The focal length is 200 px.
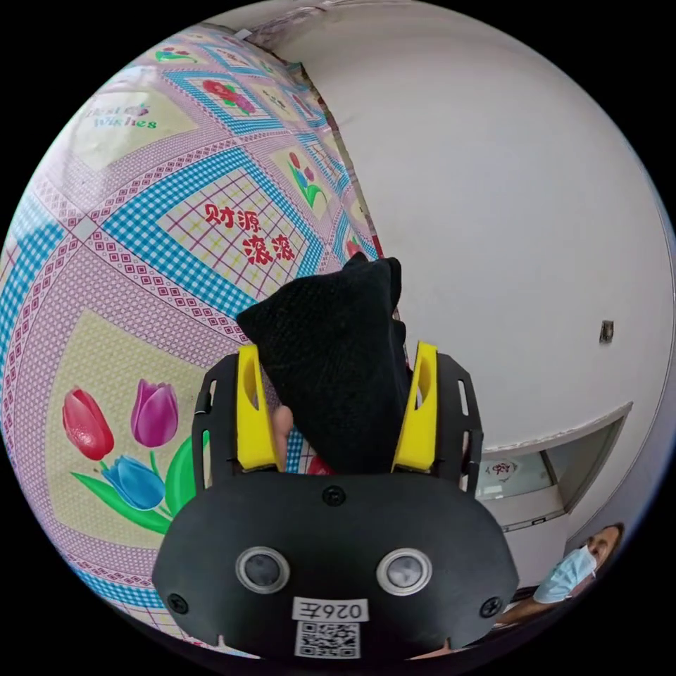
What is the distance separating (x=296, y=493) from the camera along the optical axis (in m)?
0.05

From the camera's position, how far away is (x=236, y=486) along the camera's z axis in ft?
0.15

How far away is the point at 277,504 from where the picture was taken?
0.04 metres

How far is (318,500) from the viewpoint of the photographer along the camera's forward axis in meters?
0.04

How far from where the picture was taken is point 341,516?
0.134 feet

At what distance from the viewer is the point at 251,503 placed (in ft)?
0.14

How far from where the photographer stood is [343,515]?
1.62 inches

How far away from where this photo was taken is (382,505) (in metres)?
0.04
